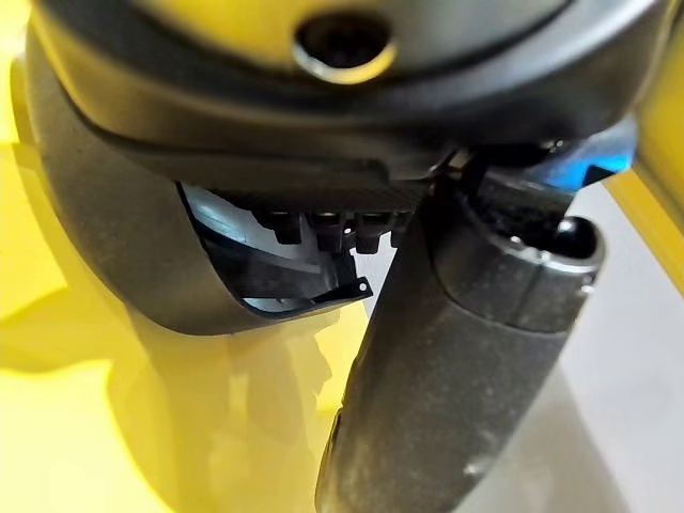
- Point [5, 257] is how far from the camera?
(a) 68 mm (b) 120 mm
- a
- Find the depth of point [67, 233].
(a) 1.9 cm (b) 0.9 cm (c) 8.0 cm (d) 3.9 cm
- c
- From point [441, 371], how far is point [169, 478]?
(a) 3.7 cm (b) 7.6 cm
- b
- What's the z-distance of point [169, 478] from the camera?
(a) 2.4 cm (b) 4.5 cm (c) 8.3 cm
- c
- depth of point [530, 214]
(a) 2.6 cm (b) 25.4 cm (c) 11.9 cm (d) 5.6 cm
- d
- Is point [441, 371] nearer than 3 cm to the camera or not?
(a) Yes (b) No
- b
